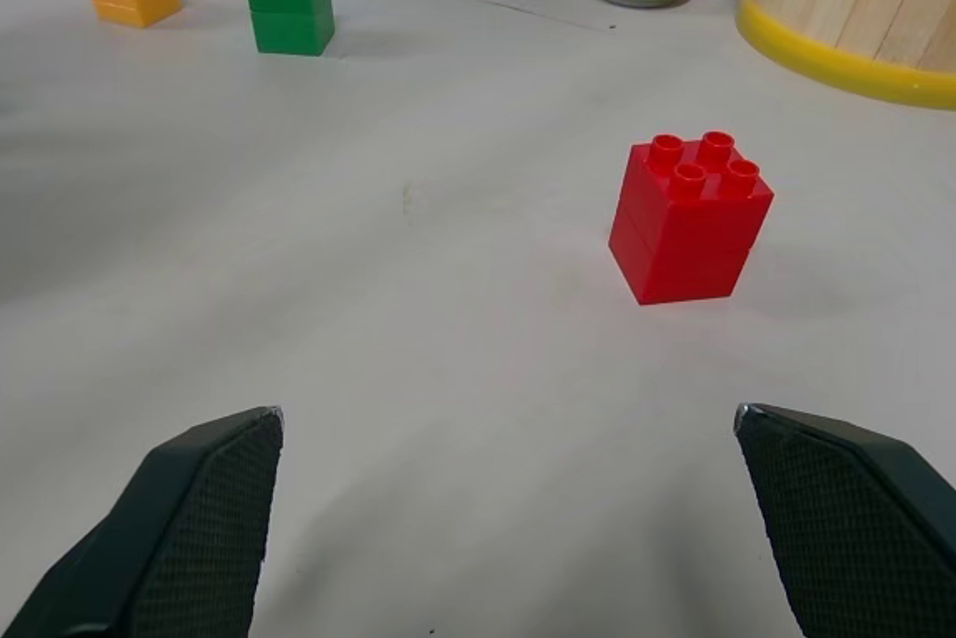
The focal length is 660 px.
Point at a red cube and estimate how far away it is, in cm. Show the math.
Location: (690, 215)
Edges: (671, 302), (711, 132)
Size in pixels = sqrt((711 - 671)^2 + (302 - 132)^2) = 175 px
Real size ≈ 4.8 cm
Distance = focal length * real size / size in pixels = 660 * 4.8 / 175 = 18.1 cm
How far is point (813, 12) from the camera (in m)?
0.292
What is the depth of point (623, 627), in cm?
12.4
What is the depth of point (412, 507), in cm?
14.3
